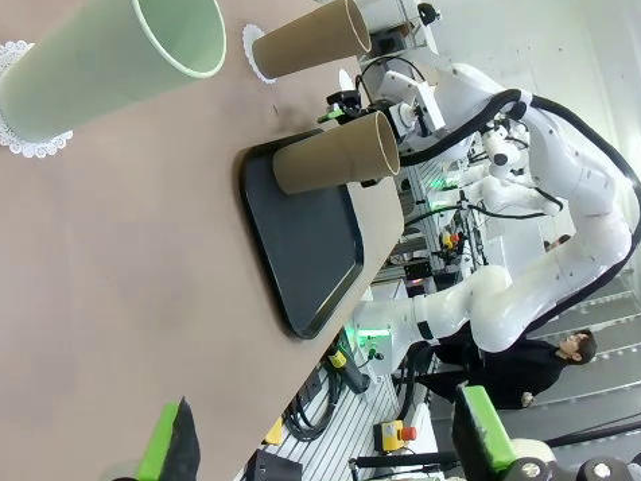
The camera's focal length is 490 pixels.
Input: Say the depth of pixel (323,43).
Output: ~62 centimetres.
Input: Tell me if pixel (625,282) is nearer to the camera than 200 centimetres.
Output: No.
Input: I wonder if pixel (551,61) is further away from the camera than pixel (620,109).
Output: Yes.
